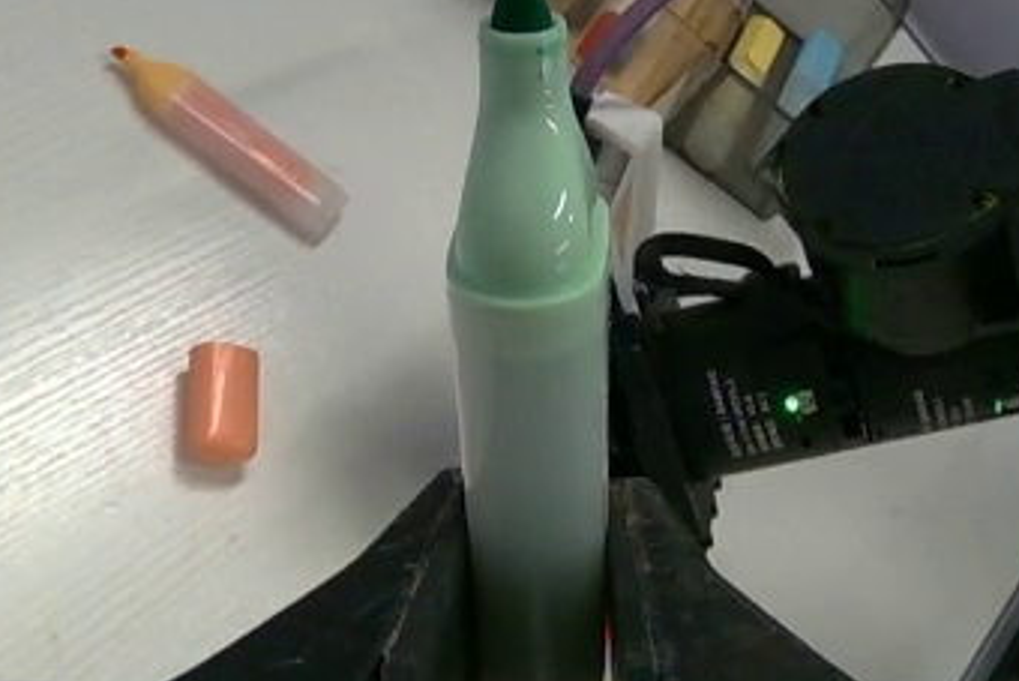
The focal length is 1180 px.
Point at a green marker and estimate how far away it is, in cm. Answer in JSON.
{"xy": [528, 262], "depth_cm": 9.8}
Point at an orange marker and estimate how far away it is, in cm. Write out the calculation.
Location: (169, 94)
Edge pixels: (113, 48), (334, 223)
Size in the image = sqrt((334 - 113)**2 + (223 - 48)**2) = 282 px
True size ~ 10.4 cm
Distance = focal length * true size / size in the image = 1180 * 10.4 / 282 = 43.5 cm
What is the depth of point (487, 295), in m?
0.100
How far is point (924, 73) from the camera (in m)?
0.294
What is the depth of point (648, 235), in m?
0.392
